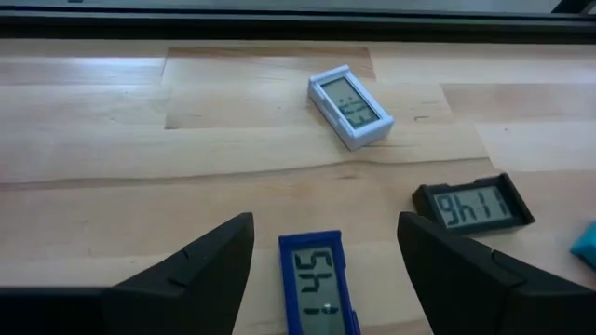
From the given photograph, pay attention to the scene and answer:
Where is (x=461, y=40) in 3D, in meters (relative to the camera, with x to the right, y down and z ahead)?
(0.152, -0.123, 0.283)

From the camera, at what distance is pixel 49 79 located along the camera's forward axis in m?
0.222

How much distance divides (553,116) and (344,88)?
0.577 ft

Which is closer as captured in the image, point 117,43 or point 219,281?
point 219,281

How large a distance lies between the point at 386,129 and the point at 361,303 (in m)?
0.115

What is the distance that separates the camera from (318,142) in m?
0.212

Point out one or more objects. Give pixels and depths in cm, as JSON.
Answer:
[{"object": "white-framed display rectangle", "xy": [351, 107], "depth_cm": 21.6}, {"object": "digit display", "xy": [318, 293], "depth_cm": 15.1}, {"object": "black-framed display rectangle", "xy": [474, 205], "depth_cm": 18.3}]

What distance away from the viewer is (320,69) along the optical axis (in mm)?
250

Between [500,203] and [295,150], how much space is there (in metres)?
0.133

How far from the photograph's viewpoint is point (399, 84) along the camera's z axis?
24.8cm

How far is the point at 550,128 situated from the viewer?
23.6 centimetres

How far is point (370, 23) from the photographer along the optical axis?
0.874ft

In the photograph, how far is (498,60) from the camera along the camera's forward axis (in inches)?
10.80

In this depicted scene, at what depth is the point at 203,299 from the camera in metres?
0.064

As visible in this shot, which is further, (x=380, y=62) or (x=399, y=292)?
(x=380, y=62)

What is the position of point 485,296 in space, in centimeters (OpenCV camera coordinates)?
(4.0, 2.7, 6.4)

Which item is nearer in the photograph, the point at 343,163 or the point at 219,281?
the point at 219,281

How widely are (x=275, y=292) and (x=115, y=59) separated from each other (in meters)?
0.218
